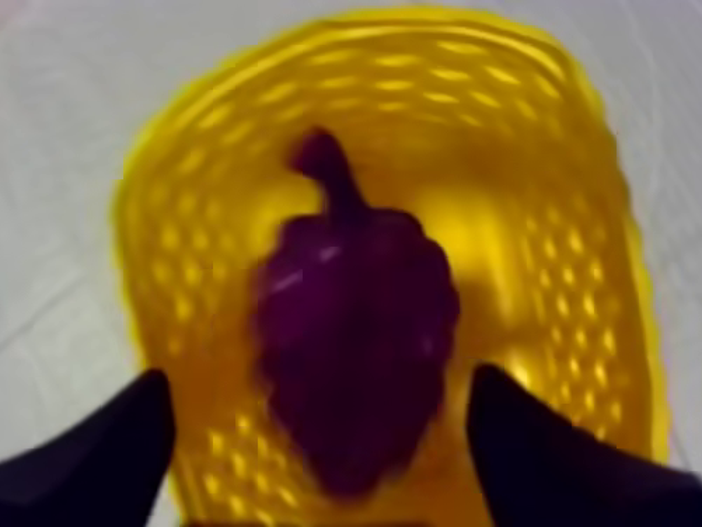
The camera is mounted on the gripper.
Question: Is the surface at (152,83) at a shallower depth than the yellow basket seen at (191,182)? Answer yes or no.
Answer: No

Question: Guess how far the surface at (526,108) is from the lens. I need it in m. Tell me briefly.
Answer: It's roughly 0.219 m from the lens.

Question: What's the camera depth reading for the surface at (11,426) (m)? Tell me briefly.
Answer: Looks like 0.297 m.

